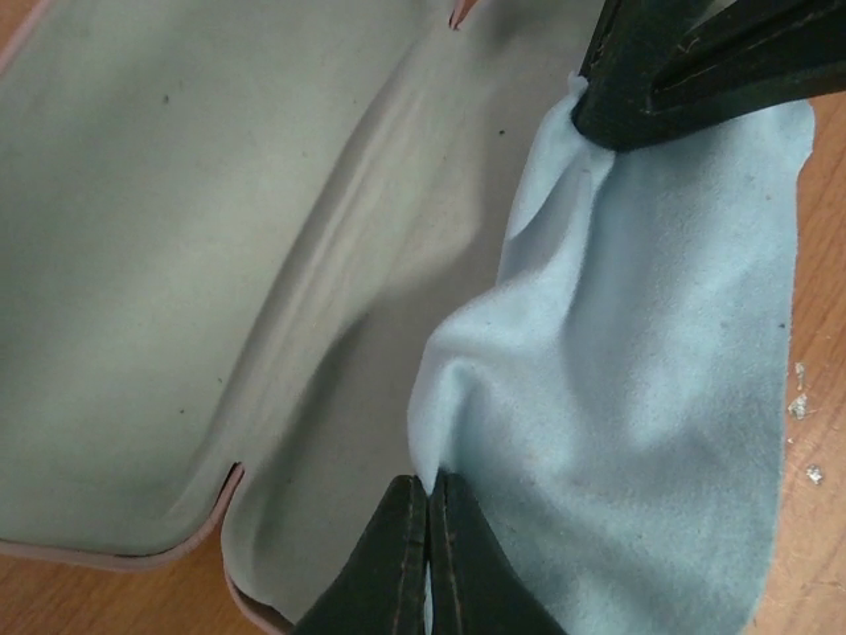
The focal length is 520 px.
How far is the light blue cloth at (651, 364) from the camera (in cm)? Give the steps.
Actual size ≈ 7.1 cm
Opposite edges: (428, 344), (784, 377)
Size in the image = √((784 − 428)² + (377 − 344)²) = 358 px
Depth = focal length × actual size ÷ size in the image = 520 × 7.1 ÷ 358 = 10.3 cm
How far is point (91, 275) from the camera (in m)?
0.102
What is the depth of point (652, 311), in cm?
9.9
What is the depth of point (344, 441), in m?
0.110
